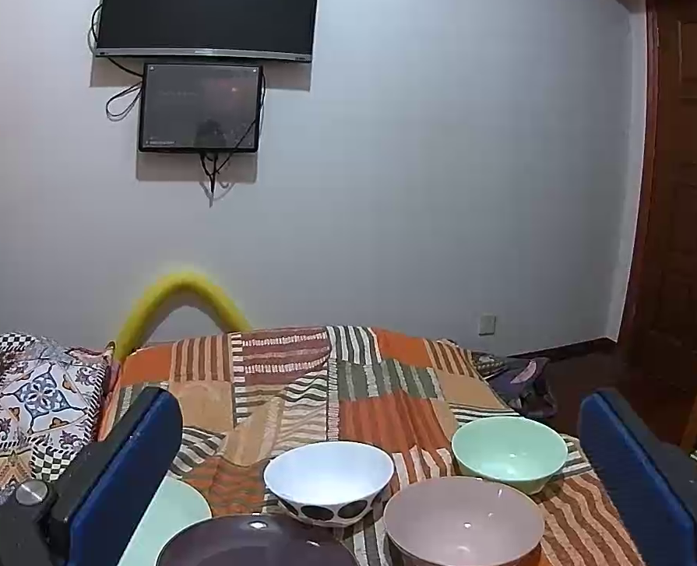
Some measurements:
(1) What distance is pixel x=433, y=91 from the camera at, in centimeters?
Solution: Roughly 167.2 centimeters.
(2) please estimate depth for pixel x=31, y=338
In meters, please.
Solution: Roughly 0.837 meters.
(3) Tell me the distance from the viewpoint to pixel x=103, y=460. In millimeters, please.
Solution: Roughly 83 millimeters.
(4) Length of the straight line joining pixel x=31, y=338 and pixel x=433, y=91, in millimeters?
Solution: Roughly 1535 millimeters.
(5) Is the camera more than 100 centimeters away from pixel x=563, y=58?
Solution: Yes.
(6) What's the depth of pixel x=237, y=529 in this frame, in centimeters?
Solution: Roughly 45.5 centimeters.
